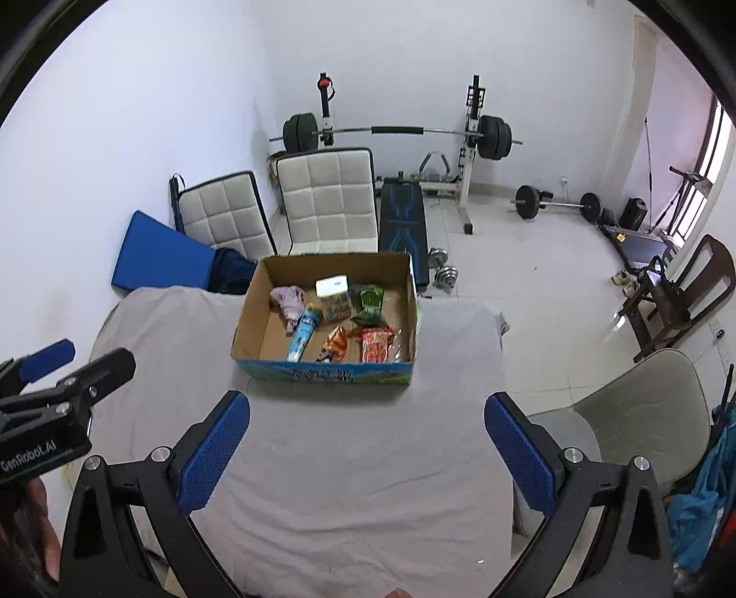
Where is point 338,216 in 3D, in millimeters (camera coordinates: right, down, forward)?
(-122, -414, 1150)

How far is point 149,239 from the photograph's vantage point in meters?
0.77

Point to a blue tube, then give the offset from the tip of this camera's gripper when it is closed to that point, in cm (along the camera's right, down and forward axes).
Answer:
[303, 335], offset (-13.0, 0.7, 43.4)

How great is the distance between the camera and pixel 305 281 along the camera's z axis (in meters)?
0.65

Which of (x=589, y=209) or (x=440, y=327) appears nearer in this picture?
(x=440, y=327)

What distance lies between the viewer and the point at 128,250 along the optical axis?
689 mm

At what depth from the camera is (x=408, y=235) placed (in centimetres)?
161.1

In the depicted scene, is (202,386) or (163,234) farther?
(163,234)

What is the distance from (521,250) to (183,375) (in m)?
2.02

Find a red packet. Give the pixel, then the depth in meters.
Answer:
(376, 345), 0.530 meters

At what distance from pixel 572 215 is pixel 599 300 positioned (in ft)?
3.53

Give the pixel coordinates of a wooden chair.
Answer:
(680, 289)

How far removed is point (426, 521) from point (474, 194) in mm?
2434

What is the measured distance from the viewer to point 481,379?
1.707 feet

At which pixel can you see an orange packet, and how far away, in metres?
[334,344], 0.539 metres

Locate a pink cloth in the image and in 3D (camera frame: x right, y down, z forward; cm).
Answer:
(289,298), at (-16.8, -3.2, 59.4)

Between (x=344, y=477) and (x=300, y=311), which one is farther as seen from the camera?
(x=300, y=311)

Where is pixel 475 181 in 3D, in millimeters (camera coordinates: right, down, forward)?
(929, -1124, 2097)

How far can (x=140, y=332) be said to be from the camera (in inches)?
23.92

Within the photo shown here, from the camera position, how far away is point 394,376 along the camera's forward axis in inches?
19.19

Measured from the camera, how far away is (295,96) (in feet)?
5.18

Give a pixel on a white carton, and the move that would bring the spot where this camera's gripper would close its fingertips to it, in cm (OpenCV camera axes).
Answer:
(333, 298), offset (-6.7, -6.6, 41.8)

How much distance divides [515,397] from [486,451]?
87.8cm
